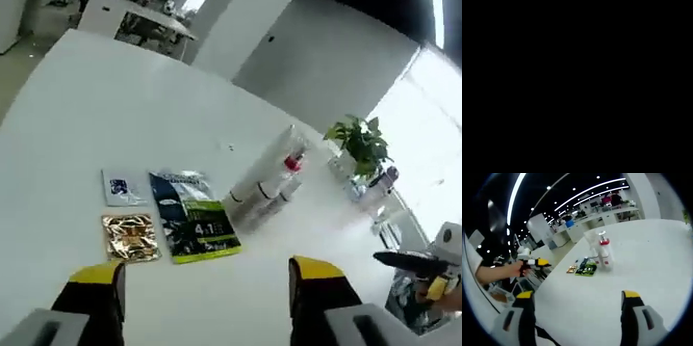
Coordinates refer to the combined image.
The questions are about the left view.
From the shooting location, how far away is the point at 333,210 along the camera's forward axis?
68.4 cm

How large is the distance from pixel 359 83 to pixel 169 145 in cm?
270.3

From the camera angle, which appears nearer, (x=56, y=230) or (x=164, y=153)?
(x=56, y=230)

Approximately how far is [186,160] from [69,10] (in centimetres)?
525.3

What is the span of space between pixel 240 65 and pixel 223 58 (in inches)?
10.82

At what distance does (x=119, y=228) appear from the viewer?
231 millimetres

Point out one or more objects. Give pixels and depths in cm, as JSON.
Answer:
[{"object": "small white sachet", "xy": [122, 188], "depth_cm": 27.2}, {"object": "gold foil sachet", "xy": [130, 237], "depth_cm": 23.2}, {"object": "white worktop", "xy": [49, 150], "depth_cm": 22.7}, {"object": "dark-and-green sachet", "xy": [195, 228], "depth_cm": 29.9}]

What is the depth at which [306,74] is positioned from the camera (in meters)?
2.72

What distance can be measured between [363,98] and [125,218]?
2777mm

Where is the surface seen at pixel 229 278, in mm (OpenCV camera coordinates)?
(1, 144, 277)

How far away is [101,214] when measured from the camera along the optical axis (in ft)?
0.75

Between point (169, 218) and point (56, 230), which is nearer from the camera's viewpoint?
point (56, 230)

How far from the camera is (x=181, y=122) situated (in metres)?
0.49

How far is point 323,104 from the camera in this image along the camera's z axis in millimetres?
2570

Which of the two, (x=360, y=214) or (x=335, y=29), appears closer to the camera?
(x=360, y=214)

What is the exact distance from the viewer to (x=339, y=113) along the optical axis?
241.3cm

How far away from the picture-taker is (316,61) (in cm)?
261.2

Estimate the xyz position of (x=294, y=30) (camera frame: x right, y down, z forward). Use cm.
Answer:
(106.0, -219.5, 282.4)
